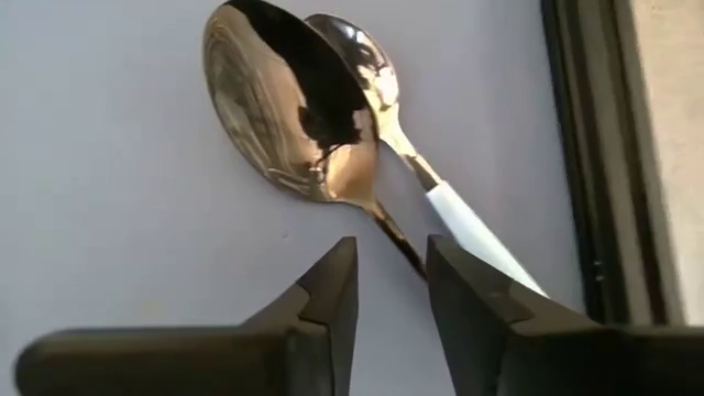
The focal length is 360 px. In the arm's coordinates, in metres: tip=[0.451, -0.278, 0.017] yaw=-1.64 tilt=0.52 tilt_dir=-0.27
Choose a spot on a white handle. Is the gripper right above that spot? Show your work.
White handle: pixel (473, 234)
Going straight down, the gripper lands at: (381, 259)
Error right in the image ~ 0.028 m
Error up in the image ~ 0.008 m
Image right, in the arm's axes = (cos(yaw), sin(yaw)) = (cos(-1.64), sin(-1.64)) = (-0.069, -0.998)
Image up, in the arm's axes = (-sin(yaw), cos(yaw)) = (0.998, -0.069)
Move = error right * image right + error up * image up = 0.028 * (-0.069, -0.998) + 0.008 * (0.998, -0.069) = (0.006, -0.028) m
Goal = tip + move = (0.451, -0.278) + (0.006, -0.028) = (0.457, -0.306) m
Distance to move = sqrt(0.006**2 + (-0.028)**2) = 0.029 m
Lined up (within 0.02 m)? 0.029 >= 0.02, so no
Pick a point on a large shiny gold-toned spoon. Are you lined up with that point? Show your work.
Large shiny gold-toned spoon: pixel (287, 95)
Going straight down, the gripper lands at: (381, 259)
Error right in the image ~ -0.030 m
Error up in the image ~ 0.045 m
Image right, in the arm's axes = (cos(yaw), sin(yaw)) = (cos(-1.64), sin(-1.64)) = (-0.069, -0.998)
Image up, in the arm's axes = (-sin(yaw), cos(yaw)) = (0.998, -0.069)
Move = error right * image right + error up * image up = -0.030 * (-0.069, -0.998) + 0.045 * (0.998, -0.069) = (0.047, 0.027) m
Goal = tip + move = (0.451, -0.278) + (0.047, 0.027) = (0.498, -0.251) m
Distance to move = sqrt(0.047**2 + 0.027**2) = 0.054 m
Lined up (within 0.02 m)? 0.054 >= 0.02, so no
